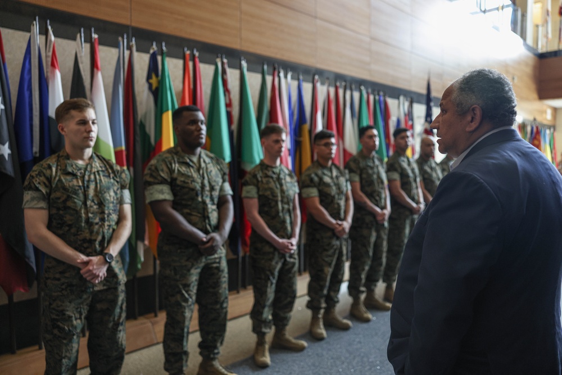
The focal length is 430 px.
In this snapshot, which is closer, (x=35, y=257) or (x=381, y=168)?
(x=35, y=257)

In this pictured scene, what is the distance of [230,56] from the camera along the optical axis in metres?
3.67

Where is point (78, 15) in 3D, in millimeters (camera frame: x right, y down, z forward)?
(-1271, -1079, 2703)

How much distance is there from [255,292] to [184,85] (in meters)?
1.54

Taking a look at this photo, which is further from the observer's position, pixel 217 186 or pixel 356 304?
pixel 356 304

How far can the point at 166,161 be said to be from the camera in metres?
2.31

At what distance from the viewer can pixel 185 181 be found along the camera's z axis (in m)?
2.30

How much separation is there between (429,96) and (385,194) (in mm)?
2534

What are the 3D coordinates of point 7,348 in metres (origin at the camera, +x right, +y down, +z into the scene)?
(-1.51, 0.89, 2.38)

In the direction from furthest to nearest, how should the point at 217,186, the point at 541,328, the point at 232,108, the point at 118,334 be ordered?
the point at 232,108 → the point at 217,186 → the point at 118,334 → the point at 541,328

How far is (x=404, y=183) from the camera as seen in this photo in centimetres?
412

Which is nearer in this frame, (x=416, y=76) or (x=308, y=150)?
(x=308, y=150)

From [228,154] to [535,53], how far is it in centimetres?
1008

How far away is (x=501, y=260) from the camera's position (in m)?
0.95

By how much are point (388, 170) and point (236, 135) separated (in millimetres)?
1529

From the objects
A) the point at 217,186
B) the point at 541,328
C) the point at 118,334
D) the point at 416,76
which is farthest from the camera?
the point at 416,76

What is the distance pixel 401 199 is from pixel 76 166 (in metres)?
2.87

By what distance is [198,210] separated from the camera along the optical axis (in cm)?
231

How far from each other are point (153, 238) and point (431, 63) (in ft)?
17.3

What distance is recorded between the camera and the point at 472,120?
1044 millimetres

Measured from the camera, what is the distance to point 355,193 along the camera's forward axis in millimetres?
3621

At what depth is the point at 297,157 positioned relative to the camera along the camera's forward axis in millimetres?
3947

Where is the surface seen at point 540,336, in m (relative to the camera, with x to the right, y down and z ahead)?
(0.59, 0.34, 0.98)
